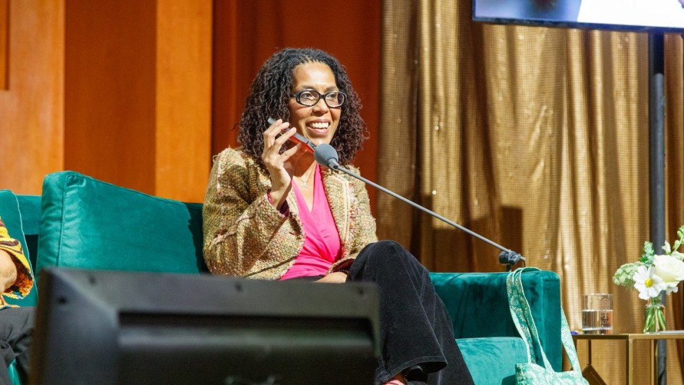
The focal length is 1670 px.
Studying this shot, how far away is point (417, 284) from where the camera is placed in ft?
11.3

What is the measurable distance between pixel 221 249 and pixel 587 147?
2582 millimetres

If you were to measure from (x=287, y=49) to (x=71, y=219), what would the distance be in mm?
1058

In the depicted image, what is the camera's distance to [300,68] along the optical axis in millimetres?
4414

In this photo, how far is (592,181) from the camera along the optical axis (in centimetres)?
620

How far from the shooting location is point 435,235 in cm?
589

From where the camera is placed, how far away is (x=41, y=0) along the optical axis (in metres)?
6.36

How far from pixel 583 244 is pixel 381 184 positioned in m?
0.83

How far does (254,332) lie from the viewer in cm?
150

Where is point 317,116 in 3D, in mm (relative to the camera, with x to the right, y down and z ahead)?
(-62, -196, 4293)

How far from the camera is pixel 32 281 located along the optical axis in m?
3.38

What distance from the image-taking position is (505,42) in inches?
238

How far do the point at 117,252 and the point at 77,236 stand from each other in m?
0.17

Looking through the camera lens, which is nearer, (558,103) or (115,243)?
(115,243)

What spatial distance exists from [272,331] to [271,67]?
9.81 ft

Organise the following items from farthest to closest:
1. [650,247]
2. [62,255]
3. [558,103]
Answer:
[558,103] → [650,247] → [62,255]

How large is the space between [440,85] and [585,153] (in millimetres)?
668

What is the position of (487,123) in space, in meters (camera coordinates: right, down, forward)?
(0.52, -0.25, 6.00)

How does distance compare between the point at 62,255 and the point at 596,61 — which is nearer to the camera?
the point at 62,255

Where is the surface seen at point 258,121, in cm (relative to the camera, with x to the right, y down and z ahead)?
(-22, -19, 441)

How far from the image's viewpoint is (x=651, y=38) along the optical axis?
5.50 meters

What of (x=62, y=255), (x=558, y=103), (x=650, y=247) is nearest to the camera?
(x=62, y=255)

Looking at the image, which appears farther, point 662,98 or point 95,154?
point 95,154
